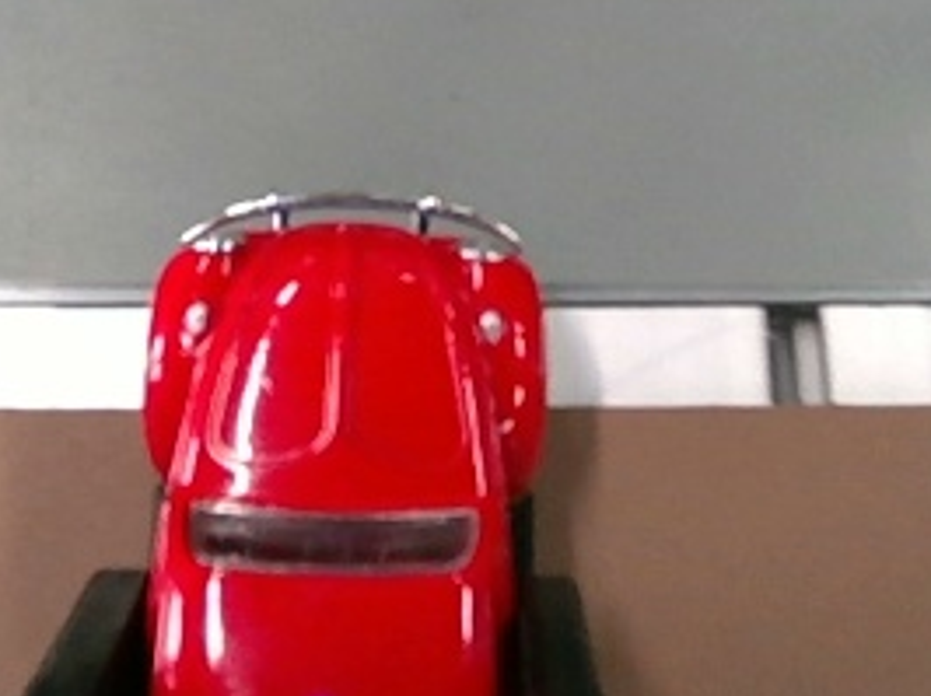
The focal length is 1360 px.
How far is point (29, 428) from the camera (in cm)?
17.3
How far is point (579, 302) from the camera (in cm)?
18.7
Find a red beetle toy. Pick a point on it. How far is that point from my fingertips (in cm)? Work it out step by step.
Where the fingertips would meet: pixel (340, 657), depth ~ 16.4 cm
Red beetle toy: pixel (337, 540), depth ~ 13.2 cm
Ahead = object depth - fingertip depth = 13.2 - 16.4 = -3.2 cm
Right of the fingertips ~ 0.2 cm
Down from the fingertips ~ -2.3 cm
Straight-line distance = sqrt(ahead**2 + right**2 + down**2) = sqrt((-3.2)**2 + 0.2**2 + (-2.3)**2) = 3.9 cm
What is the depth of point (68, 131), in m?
0.950
